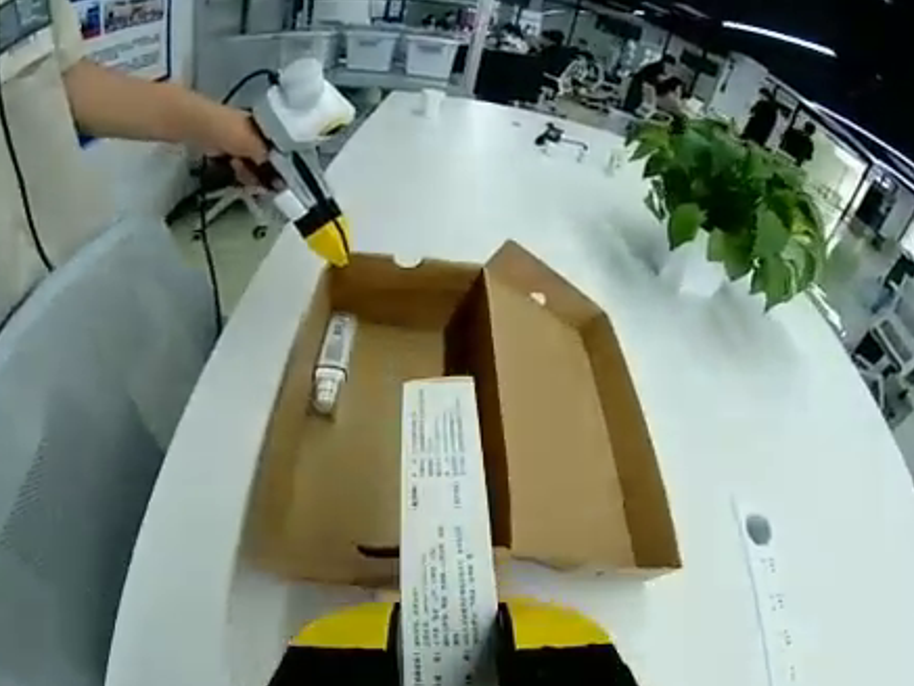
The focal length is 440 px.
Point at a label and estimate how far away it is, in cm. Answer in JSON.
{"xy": [446, 576], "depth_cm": 11.5}
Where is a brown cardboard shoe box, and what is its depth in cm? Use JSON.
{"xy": [578, 500], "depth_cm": 31.9}
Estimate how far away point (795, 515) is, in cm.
40.2
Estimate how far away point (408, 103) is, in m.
1.212
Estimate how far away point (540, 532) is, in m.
0.270
